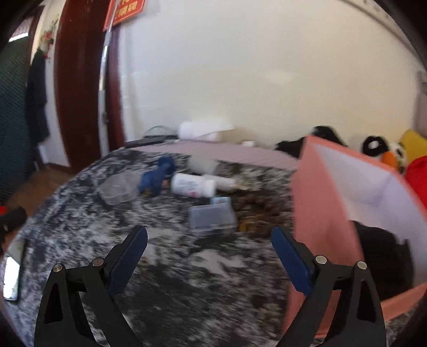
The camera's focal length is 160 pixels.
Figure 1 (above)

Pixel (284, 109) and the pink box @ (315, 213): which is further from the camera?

pixel (284, 109)

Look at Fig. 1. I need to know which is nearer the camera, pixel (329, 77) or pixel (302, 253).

pixel (302, 253)

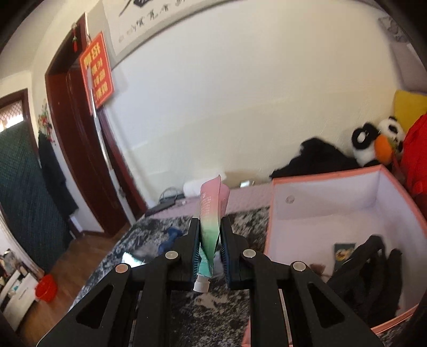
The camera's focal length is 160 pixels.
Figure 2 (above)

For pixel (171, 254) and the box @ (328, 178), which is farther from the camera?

box @ (328, 178)

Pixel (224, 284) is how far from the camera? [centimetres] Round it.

29

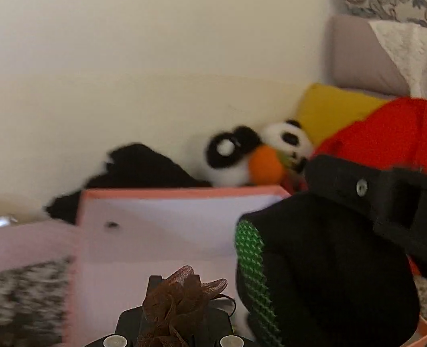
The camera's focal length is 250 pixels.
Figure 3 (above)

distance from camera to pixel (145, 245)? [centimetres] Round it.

38

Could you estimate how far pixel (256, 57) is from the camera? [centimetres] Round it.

74

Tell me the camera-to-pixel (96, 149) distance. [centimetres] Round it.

60

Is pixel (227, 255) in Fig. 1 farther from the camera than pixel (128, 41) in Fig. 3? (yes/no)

No.

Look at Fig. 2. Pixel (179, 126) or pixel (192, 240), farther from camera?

pixel (179, 126)

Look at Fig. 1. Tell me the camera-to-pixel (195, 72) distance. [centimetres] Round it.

54

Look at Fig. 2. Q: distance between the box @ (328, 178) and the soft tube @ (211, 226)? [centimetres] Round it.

32

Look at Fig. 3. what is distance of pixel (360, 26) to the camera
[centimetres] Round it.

72

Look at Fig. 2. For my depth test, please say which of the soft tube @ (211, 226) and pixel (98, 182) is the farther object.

pixel (98, 182)

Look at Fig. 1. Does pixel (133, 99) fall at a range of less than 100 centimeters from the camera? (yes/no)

Yes.

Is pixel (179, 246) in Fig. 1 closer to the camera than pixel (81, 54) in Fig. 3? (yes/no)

Yes.

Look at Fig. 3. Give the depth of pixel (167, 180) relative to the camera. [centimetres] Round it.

65

